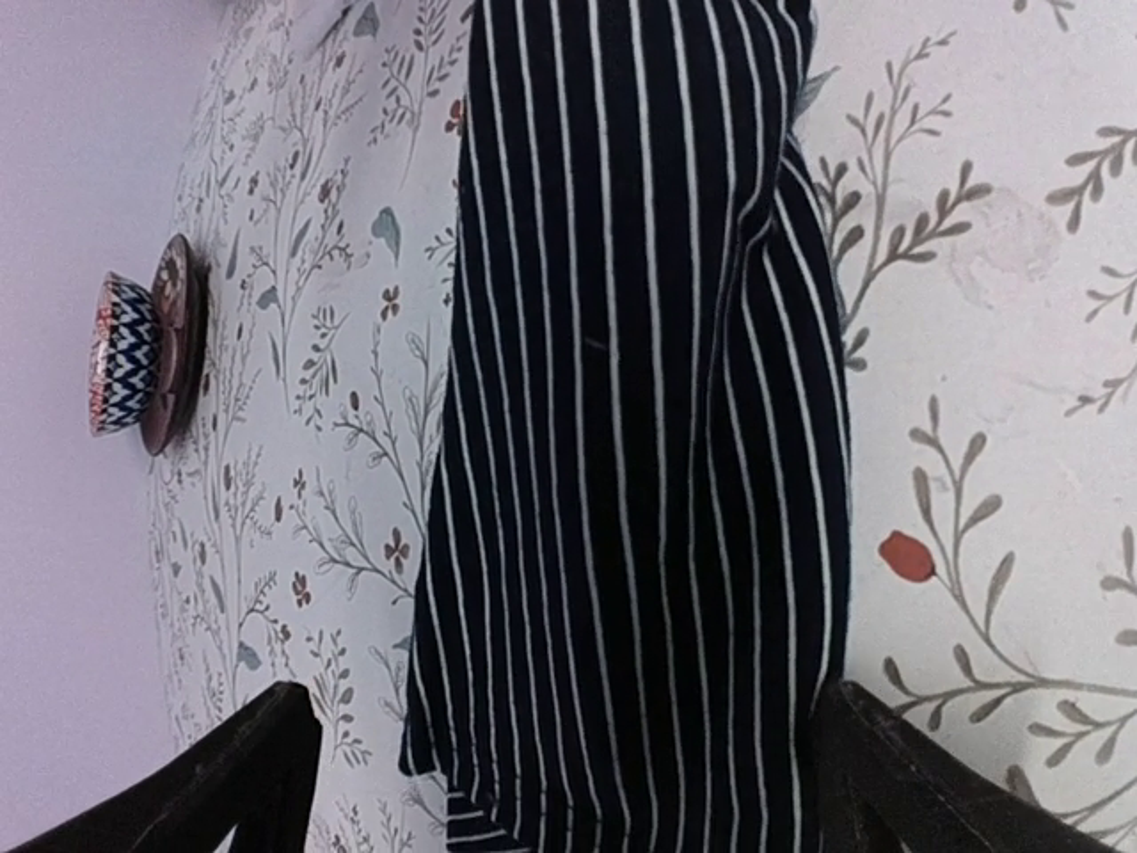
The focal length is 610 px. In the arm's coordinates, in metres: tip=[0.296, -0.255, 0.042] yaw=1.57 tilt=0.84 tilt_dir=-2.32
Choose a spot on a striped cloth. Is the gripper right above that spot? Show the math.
Striped cloth: pixel (633, 590)
Where the gripper would land: (672, 669)
Error right in the image: about -0.009 m
Error up in the image: about 0.017 m
Image right, in the arm's axes = (cos(yaw), sin(yaw)) = (cos(1.57), sin(1.57)) = (0.001, 1.000)
Image up, in the arm's axes = (-sin(yaw), cos(yaw)) = (-1.000, 0.001)
Move = error right * image right + error up * image up = -0.009 * (0.001, 1.000) + 0.017 * (-1.000, 0.001) = (-0.017, -0.009) m
New position = tip + move = (0.296, -0.255) + (-0.017, -0.009) = (0.279, -0.264) m
Distance to move = sqrt((-0.017)^2 + (-0.009)^2) = 0.019 m
Lined up (within 0.02 m)? 0.019 < 0.02, so yes
